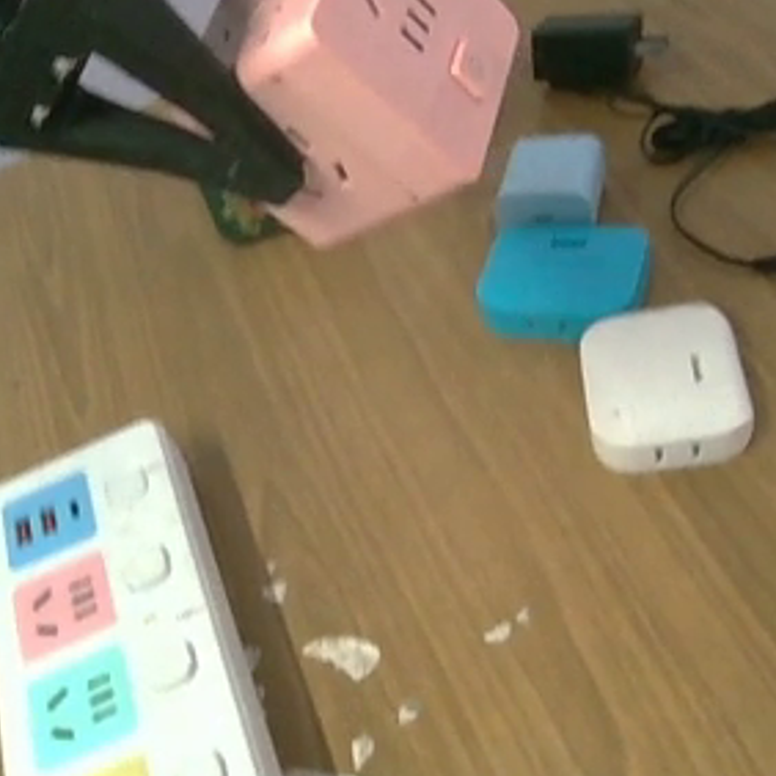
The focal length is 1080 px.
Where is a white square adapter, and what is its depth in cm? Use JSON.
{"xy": [664, 378], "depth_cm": 38.6}
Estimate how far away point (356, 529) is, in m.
0.398
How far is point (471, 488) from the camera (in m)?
0.398
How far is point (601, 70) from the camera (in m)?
0.530
